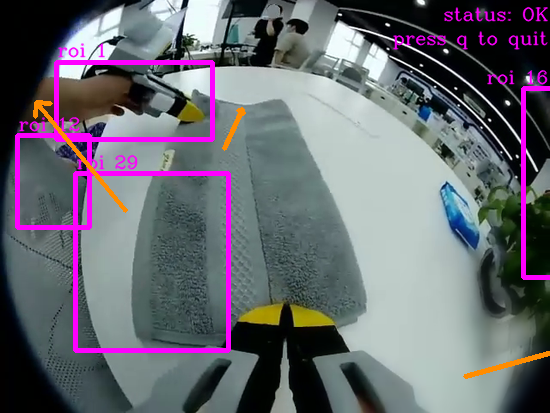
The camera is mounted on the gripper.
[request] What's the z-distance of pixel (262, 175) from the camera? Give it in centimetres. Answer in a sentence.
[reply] The distance between the lens and pixel (262, 175) is 17.9 cm.
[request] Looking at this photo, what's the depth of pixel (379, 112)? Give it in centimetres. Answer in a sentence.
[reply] Pixel (379, 112) lies at roughly 66.3 cm from the camera.
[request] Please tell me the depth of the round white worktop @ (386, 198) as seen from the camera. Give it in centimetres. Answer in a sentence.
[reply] The depth at the round white worktop @ (386, 198) is 23.9 cm.
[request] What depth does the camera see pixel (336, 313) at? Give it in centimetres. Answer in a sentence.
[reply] Pixel (336, 313) has a depth from the camera of 11.2 cm.
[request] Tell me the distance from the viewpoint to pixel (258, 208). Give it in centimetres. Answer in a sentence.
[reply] The camera is separated from pixel (258, 208) by 15.5 cm.
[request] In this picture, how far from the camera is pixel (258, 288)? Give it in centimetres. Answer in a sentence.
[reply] Along the camera's viewing axis, pixel (258, 288) is 11.7 cm out.
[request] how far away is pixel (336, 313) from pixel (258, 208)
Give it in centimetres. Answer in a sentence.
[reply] Measured point to point, pixel (258, 208) and pixel (336, 313) are 10.5 cm apart.
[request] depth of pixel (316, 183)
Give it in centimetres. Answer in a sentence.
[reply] The z-distance from the camera to pixel (316, 183) is 18.5 cm.
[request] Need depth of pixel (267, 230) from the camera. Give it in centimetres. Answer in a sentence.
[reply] The image puts pixel (267, 230) at a depth of 14.4 cm.
